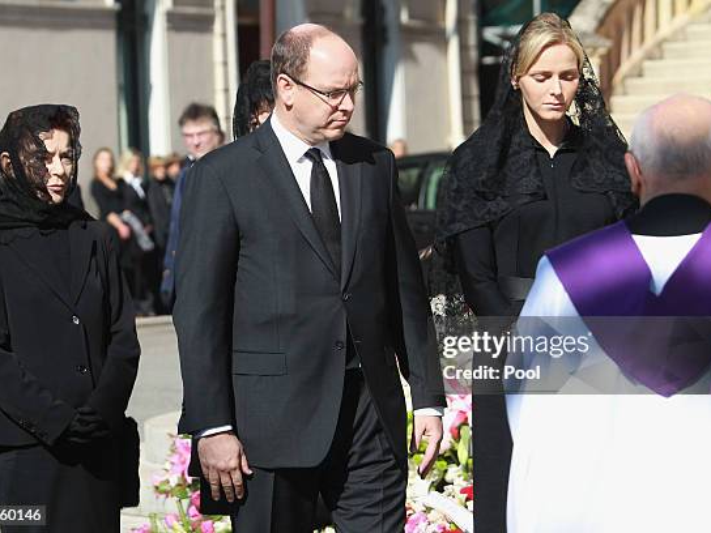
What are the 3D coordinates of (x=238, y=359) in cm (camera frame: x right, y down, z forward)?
(-31, 25, 737)

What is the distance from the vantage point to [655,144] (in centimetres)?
540

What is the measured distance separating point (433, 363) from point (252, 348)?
0.58 m

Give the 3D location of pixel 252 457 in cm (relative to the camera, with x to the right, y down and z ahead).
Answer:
(-27, 51, 737)

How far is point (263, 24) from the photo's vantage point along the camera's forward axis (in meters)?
20.1

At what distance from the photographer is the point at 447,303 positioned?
9.04 meters

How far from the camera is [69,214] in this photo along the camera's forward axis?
28.0 feet

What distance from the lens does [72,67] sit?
3041 cm

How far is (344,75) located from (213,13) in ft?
85.4

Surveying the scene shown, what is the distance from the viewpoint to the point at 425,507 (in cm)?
1034

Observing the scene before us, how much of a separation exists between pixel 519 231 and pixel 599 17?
2111cm

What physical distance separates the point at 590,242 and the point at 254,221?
6.71 feet

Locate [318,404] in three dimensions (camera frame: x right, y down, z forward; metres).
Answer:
(-0.10, 0.37, 7.35)

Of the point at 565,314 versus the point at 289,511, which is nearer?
the point at 565,314

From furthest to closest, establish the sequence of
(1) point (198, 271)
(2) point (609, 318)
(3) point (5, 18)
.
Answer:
1. (3) point (5, 18)
2. (1) point (198, 271)
3. (2) point (609, 318)

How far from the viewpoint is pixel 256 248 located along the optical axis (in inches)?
290

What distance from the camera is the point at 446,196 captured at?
839cm

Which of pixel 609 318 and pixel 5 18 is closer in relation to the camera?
pixel 609 318

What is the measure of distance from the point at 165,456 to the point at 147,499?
0.56m

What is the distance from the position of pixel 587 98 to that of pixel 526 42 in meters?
0.38

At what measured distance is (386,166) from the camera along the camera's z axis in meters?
7.69

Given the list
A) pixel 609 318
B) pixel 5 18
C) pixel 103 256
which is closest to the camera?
pixel 609 318

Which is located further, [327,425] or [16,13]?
[16,13]
